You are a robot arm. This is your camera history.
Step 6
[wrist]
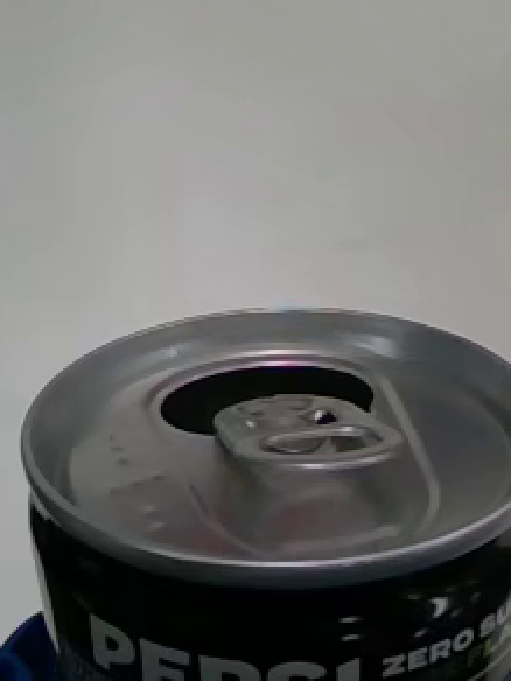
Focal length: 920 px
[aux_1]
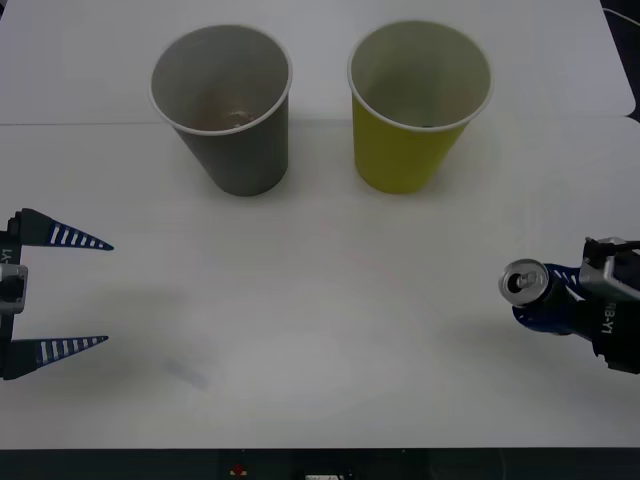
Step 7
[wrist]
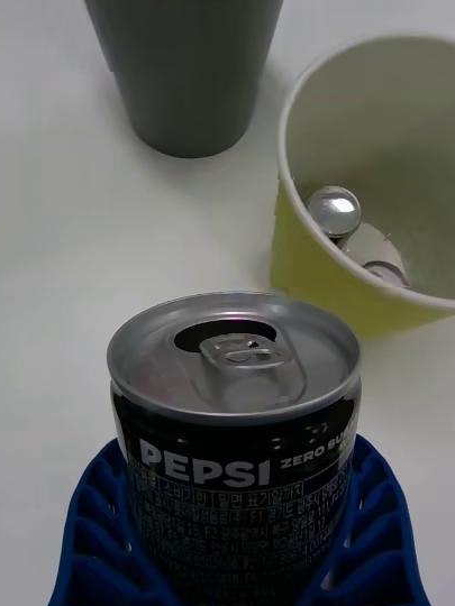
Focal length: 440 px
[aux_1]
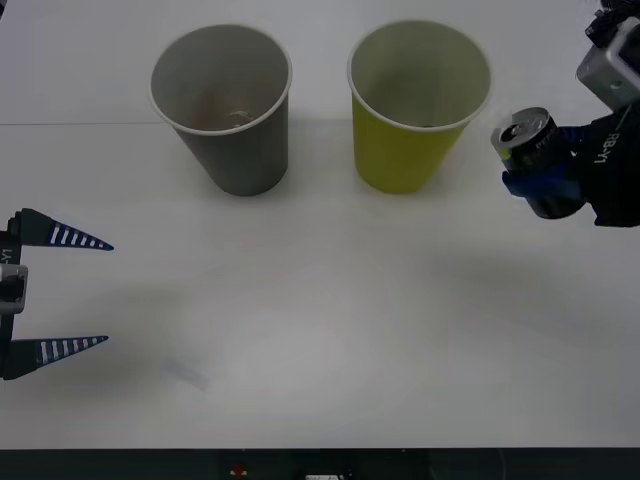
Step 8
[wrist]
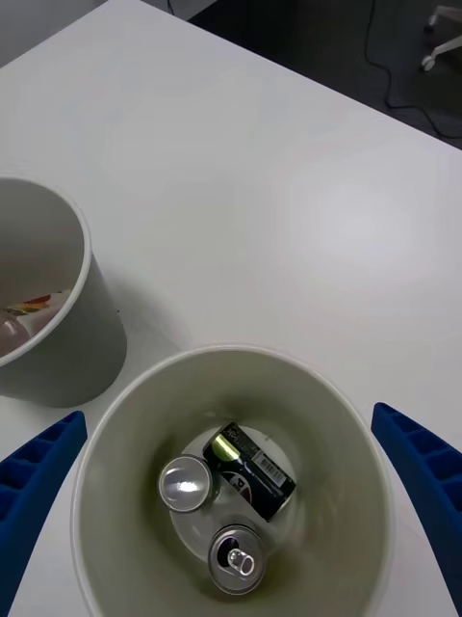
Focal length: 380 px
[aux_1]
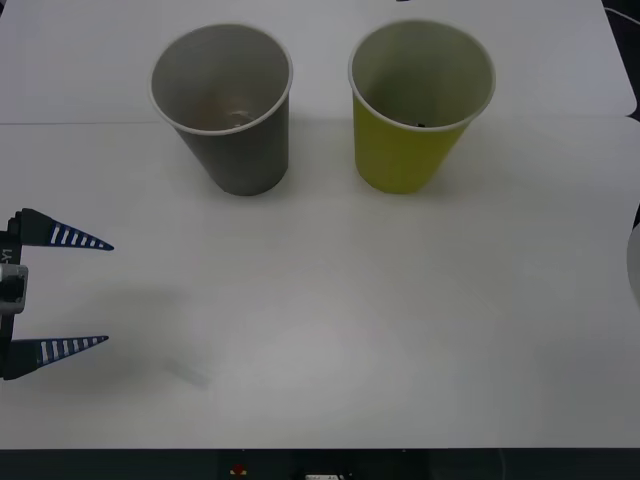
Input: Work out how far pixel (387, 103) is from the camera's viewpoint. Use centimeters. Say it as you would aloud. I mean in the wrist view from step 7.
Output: thirty-six centimetres
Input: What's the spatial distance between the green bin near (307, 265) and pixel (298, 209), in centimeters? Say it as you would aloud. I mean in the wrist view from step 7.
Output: six centimetres
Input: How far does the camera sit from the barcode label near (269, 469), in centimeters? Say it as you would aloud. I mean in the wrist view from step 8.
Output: forty-two centimetres
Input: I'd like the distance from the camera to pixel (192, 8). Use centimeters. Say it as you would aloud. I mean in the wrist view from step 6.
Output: forty centimetres
